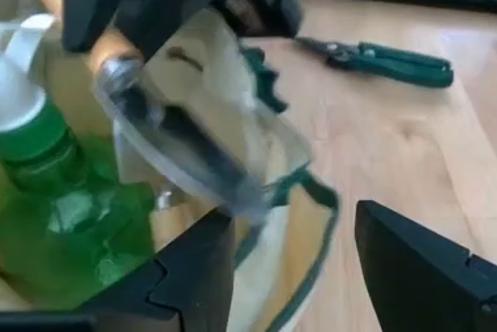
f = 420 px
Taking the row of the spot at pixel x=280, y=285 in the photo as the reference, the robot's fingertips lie above it.
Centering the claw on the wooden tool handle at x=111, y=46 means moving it 56 millimeters to the left and 38 millimeters up.
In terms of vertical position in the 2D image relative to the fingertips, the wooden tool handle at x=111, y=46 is further up.
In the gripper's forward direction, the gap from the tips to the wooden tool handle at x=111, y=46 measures 42 millimeters.
